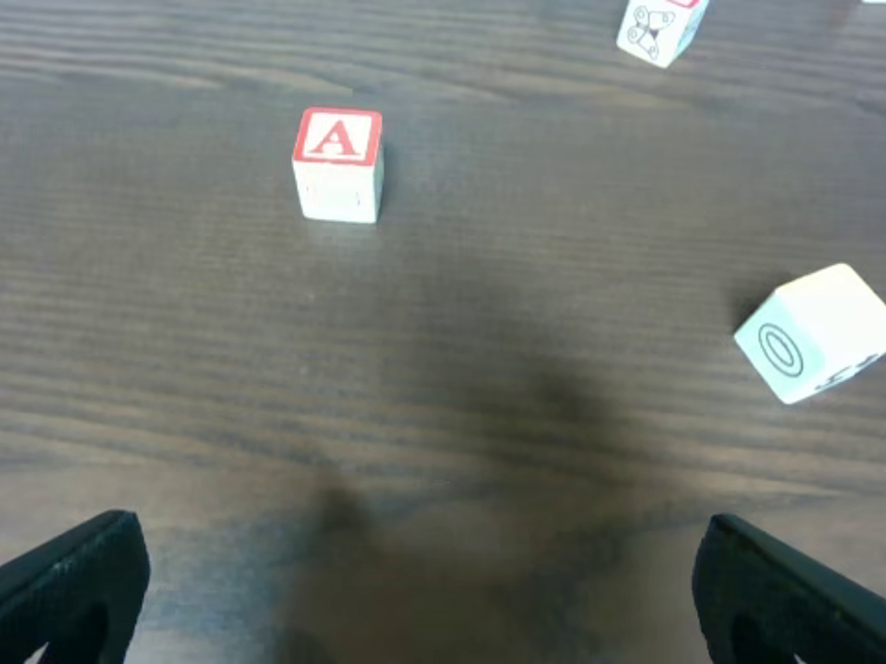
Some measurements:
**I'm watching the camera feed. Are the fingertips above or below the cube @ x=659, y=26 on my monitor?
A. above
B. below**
B. below

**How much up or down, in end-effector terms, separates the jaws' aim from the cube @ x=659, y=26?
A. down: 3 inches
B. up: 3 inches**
B. up: 3 inches

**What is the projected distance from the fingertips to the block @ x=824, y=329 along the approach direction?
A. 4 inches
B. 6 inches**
A. 4 inches

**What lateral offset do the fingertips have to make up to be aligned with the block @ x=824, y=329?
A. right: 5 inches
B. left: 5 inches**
A. right: 5 inches

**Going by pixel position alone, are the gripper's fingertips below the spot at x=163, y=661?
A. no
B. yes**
A. no

